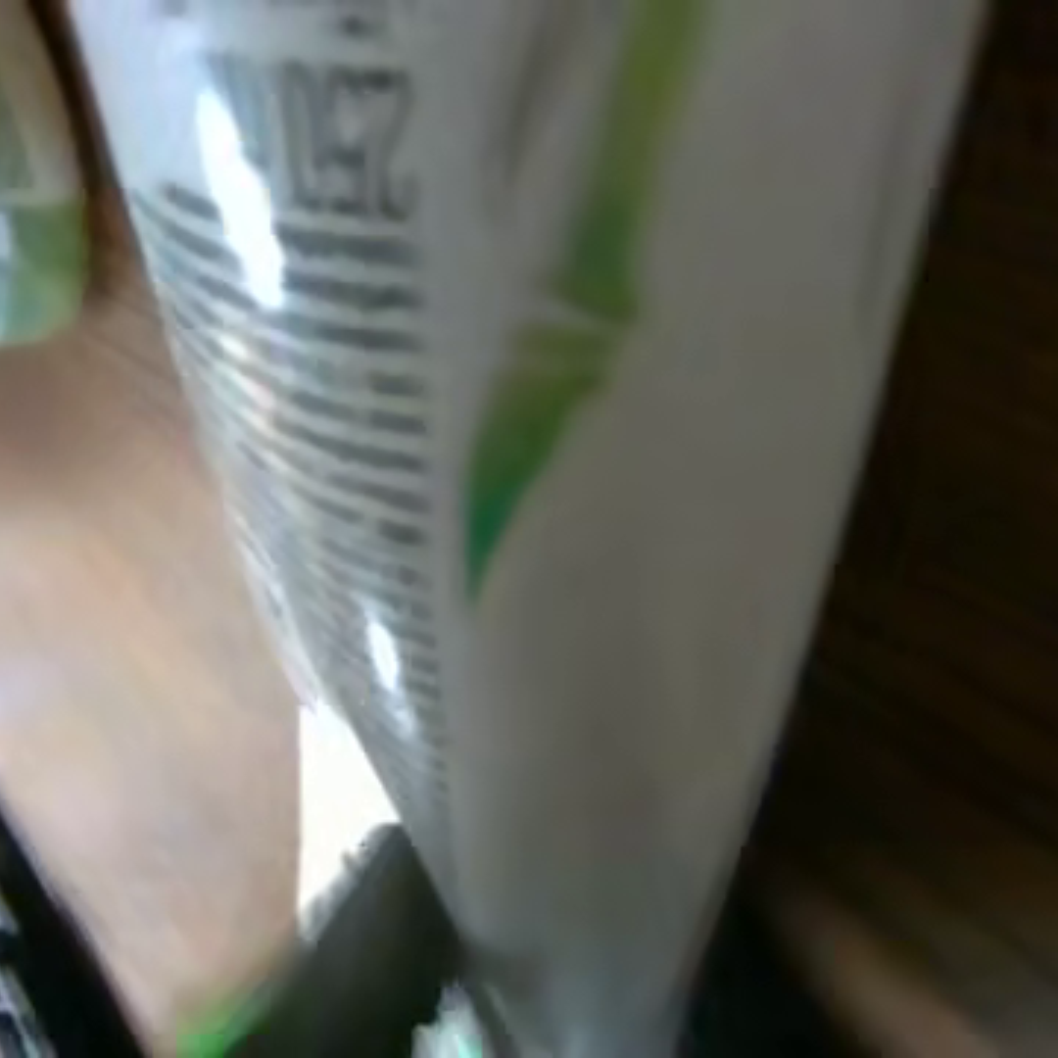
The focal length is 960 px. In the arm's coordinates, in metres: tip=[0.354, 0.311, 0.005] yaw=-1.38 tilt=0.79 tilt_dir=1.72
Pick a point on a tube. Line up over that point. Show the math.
Tube: pixel (583, 442)
Spot straight below the gripper: (638, 808)
Offset right in the picture ≈ 0.013 m (measured parallel to the ground, though from here the point appears left of the landing spot)
Offset up in the picture ≈ 0.050 m
Picture right, in the arm's axes = (cos(yaw), sin(yaw)) = (cos(-1.38), sin(-1.38)) = (0.190, -0.982)
Picture up, in the arm's axes = (-sin(yaw), cos(yaw)) = (0.982, 0.190)
Move = offset right · picture right + offset up · picture up = 0.013 · (0.190, -0.982) + 0.050 · (0.982, 0.190) = (0.052, -0.003) m
New position = tip + move = (0.354, 0.311) + (0.052, -0.003) = (0.406, 0.308) m
Distance to move = √(0.052² + (-0.003)²) = 0.052 m
Lined up before moving (within 0.02 m)? 0.052 ≥ 0.02, so no
